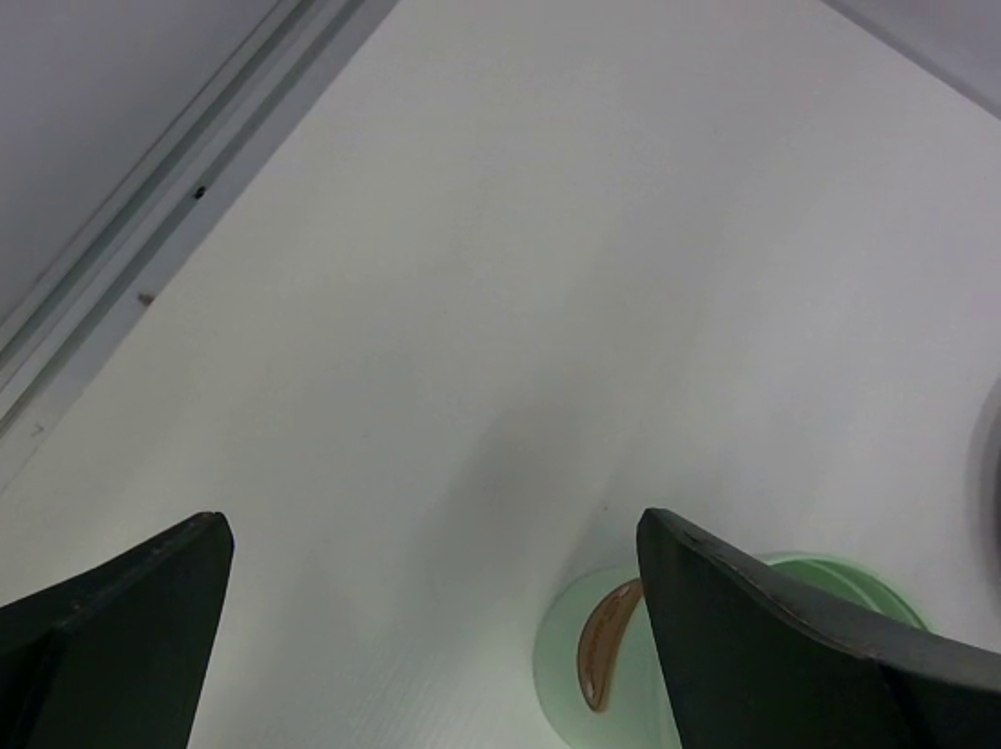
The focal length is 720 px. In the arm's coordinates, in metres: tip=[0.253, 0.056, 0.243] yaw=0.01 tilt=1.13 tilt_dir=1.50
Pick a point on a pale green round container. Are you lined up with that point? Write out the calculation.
Pale green round container: at (629, 737)
Going straight down, the gripper lands at: (359, 584)
Offset right in the picture ≈ 0.093 m
Offset up in the picture ≈ -0.060 m
Picture right, in the arm's axes = (cos(yaw), sin(yaw)) = (cos(0.01), sin(0.01)) = (1.000, 0.010)
Picture up, in the arm's axes = (-sin(yaw), cos(yaw)) = (-0.010, 1.000)
Move = offset right * picture right + offset up * picture up = 0.093 * (1.000, 0.010) + (-0.060) * (-0.010, 1.000) = (0.094, -0.059) m
Target = tip + move = (0.253, 0.056) + (0.094, -0.059) = (0.347, -0.003) m
Length of the move = sqrt(0.094^2 + (-0.059)^2) = 0.111 m
Lined up (within 0.02 m)? 0.111 >= 0.02, so no
